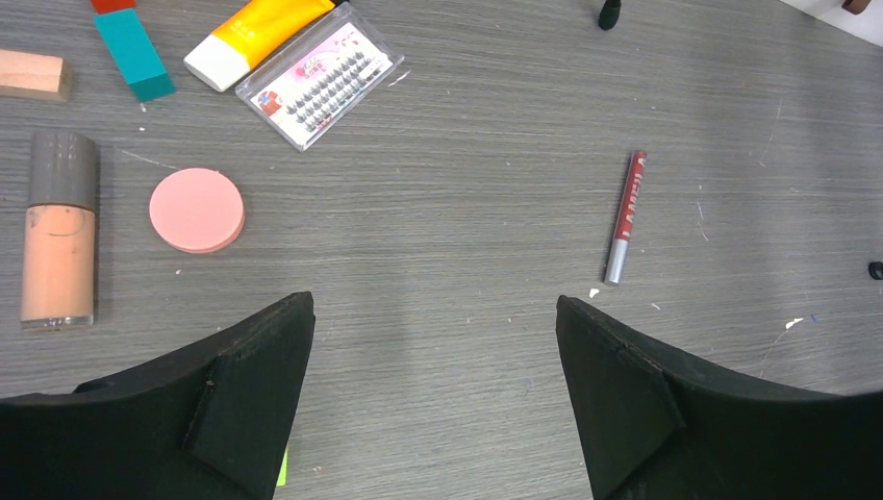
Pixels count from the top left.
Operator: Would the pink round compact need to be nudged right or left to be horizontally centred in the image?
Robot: right
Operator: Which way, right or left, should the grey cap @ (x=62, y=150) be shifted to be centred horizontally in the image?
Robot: right
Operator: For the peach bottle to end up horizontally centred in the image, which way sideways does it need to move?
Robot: right
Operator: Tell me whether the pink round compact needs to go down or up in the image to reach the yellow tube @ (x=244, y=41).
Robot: up
